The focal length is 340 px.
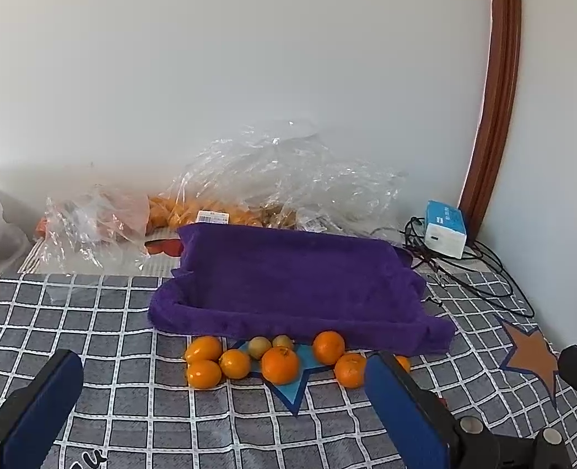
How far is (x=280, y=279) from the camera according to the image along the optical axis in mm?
497

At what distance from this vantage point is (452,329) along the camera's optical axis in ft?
1.361

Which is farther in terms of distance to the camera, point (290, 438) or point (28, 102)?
point (28, 102)

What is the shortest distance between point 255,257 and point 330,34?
43.8cm

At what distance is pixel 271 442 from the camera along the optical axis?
0.918 feet

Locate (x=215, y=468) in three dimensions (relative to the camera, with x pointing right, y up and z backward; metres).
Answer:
(-0.056, -0.207, -0.243)

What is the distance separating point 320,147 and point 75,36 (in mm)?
513

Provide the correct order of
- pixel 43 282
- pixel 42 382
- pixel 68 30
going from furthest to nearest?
pixel 68 30
pixel 43 282
pixel 42 382

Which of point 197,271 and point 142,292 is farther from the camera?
point 197,271

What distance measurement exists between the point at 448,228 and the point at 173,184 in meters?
0.535

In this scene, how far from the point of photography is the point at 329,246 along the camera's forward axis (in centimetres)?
56.7

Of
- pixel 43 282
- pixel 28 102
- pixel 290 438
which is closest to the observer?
pixel 290 438

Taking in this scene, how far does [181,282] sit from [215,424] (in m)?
0.181

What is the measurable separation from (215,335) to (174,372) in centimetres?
7.1

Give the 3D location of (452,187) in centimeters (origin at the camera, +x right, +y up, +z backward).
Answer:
(41.8, 12.1, -78.3)

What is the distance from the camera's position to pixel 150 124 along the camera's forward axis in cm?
57.0

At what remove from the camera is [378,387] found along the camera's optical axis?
0.340ft

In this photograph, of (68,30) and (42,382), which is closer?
(42,382)

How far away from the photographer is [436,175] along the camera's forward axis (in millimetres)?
756

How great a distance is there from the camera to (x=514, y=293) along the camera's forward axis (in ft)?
1.929

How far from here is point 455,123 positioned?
2.300ft

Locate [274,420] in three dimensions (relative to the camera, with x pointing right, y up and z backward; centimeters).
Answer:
(-0.8, -18.3, -30.0)

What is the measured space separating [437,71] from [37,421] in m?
0.810
